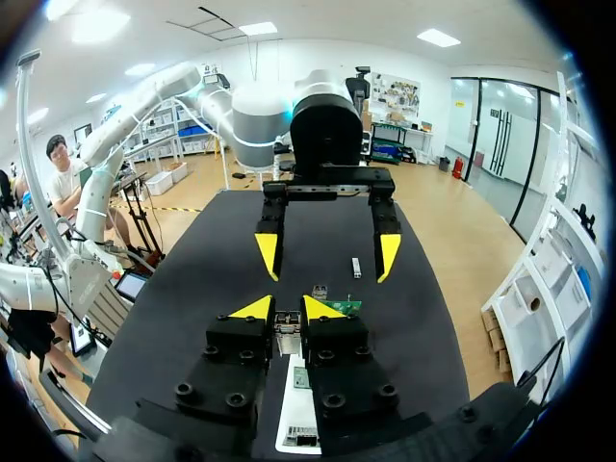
<question>What depth would a depth sensor at the camera report for the module at 287,333?
Options: 698 millimetres | 196 millimetres | 370 millimetres | 104 millimetres</question>
<answer>104 millimetres</answer>
<question>What's the depth of the point at 431,188 in this frame?
Options: 11811 millimetres | 25215 millimetres | 5533 millimetres | 2592 millimetres</question>
<answer>2592 millimetres</answer>
<question>The point at 259,328 nearer to the lens than the point at 197,286?
Options: Yes | No</question>
<answer>Yes</answer>
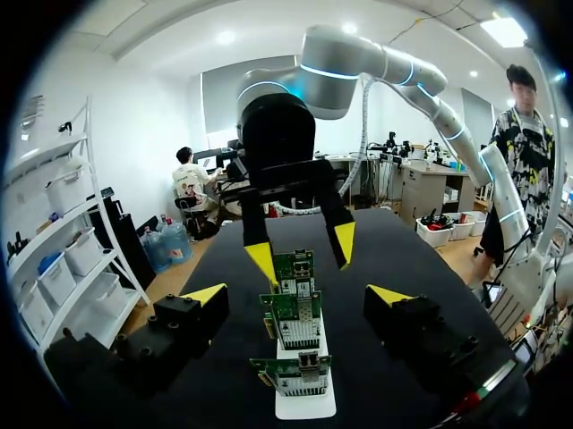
<question>What depth would a depth sensor at the camera report for the point at 308,350?
Options: 219 millimetres | 129 millimetres</question>
<answer>219 millimetres</answer>
<question>What's the depth of the point at 247,361 in this frame?
Options: 231 millimetres | 153 millimetres</question>
<answer>231 millimetres</answer>
<question>The point at 385,169 nearer to the lens than the point at 309,315?
Options: Yes | No</question>
<answer>No</answer>
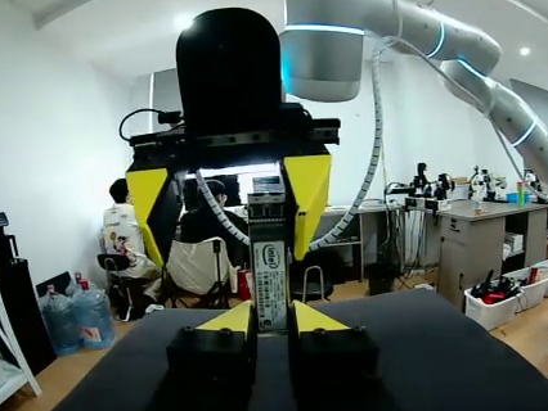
<question>What depth would a depth sensor at the camera report for the point at 62,320?
Options: 1282 millimetres | 174 millimetres | 659 millimetres | 339 millimetres</question>
<answer>1282 millimetres</answer>
<question>What's the depth of the optical module at 270,253 in this frame?
Options: 162 millimetres | 99 millimetres</question>
<answer>99 millimetres</answer>
<question>The point at 52,208 nearer to the lens than the point at 153,59?
Options: No | Yes</question>
<answer>Yes</answer>
